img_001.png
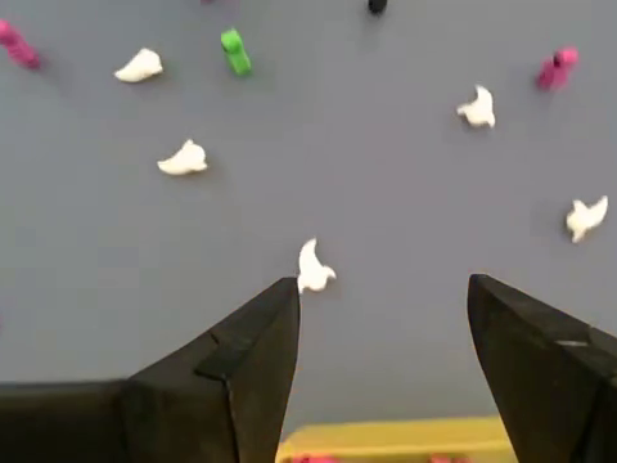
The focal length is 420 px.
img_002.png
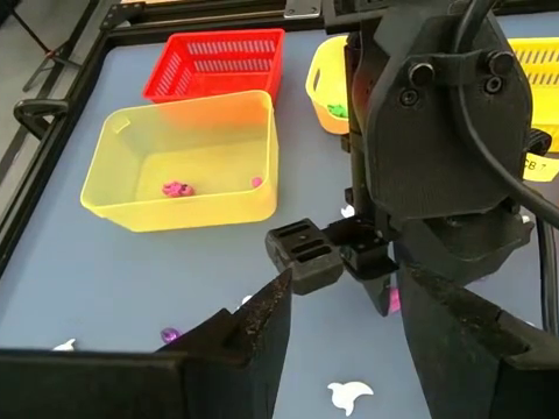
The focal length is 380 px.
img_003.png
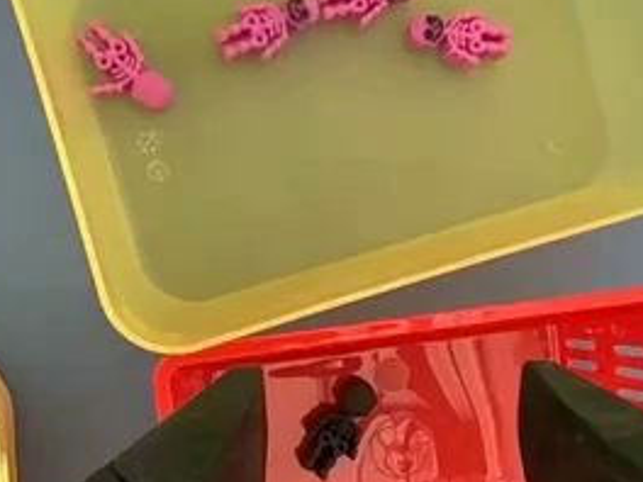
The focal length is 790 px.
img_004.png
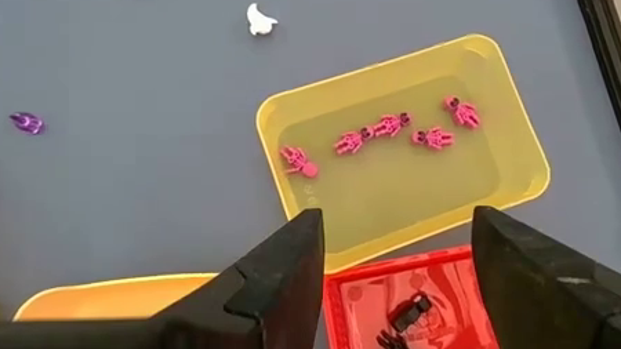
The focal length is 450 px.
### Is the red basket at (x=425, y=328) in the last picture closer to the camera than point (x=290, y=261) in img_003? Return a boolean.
false

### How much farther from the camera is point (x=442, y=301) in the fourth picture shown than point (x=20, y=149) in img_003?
9.6 centimetres

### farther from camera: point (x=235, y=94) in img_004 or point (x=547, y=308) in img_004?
point (x=235, y=94) in img_004

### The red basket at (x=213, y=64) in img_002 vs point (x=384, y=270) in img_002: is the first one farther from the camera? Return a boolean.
true

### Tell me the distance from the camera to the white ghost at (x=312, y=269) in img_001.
roughly 26.1 centimetres

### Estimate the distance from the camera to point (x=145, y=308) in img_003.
roughly 23.1 centimetres

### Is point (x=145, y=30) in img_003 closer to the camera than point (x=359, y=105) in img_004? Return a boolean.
true

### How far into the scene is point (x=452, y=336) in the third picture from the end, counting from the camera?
roughly 7.1 centimetres

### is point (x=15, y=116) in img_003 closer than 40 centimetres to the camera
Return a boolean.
true

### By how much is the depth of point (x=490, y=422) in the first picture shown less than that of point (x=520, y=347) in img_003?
4.7 centimetres

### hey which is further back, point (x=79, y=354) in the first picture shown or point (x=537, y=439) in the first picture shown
point (x=79, y=354) in the first picture shown

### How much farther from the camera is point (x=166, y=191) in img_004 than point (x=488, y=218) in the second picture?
18.4 centimetres

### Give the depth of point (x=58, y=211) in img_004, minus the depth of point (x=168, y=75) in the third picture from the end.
-11.2 centimetres

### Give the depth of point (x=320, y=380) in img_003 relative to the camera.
roughly 26.9 centimetres

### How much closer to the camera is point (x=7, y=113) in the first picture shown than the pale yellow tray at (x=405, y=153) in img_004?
7.9 centimetres

